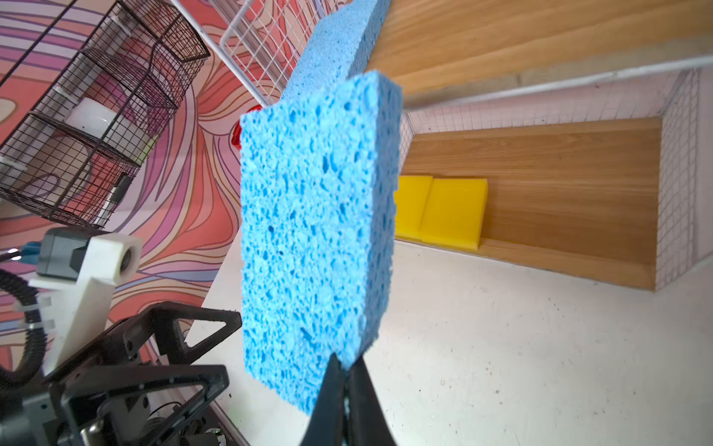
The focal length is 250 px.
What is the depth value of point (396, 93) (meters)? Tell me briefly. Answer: About 0.080 m from the camera.
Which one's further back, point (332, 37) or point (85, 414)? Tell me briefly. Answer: I'd go with point (332, 37).
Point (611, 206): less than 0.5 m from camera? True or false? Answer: true
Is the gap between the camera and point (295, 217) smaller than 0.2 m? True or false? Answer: true
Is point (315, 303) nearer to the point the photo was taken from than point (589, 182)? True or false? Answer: true
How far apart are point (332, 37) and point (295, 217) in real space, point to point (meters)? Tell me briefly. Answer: They're about 0.195 m apart.
